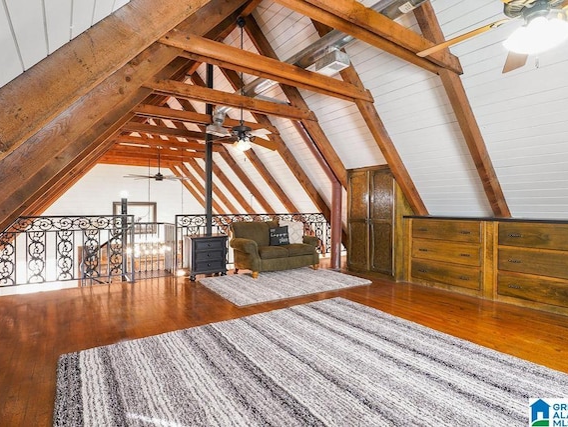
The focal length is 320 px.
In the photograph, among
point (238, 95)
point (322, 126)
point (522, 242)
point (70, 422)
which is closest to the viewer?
point (70, 422)

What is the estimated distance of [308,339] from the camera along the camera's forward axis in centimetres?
283

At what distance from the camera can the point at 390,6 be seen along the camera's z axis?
278 centimetres

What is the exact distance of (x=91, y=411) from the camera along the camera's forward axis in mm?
1826

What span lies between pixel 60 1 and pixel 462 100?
11.7 feet

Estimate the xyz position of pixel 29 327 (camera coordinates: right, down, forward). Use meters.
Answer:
(-2.47, 1.11, 3.15)

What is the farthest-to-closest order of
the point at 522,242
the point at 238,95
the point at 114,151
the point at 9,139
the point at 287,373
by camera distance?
the point at 114,151 > the point at 238,95 > the point at 522,242 > the point at 287,373 > the point at 9,139

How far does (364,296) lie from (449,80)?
272 centimetres

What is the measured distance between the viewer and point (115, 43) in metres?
1.42

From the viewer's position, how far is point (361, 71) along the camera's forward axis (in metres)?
4.19

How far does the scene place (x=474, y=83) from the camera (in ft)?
11.0

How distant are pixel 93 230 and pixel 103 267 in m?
5.47

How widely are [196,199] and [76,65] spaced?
1055 cm

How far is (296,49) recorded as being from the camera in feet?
16.1

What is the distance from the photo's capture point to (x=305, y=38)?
15.0ft

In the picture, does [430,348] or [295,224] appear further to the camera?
[295,224]

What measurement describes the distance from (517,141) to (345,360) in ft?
9.75

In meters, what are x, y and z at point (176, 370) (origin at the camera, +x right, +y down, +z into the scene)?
(-0.77, 1.11, 2.30)

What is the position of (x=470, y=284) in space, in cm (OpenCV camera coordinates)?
(250, 95, 434)

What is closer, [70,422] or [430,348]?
[70,422]

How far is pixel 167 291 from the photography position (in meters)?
4.47

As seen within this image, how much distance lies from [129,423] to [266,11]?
496 cm

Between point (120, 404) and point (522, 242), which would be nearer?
point (120, 404)
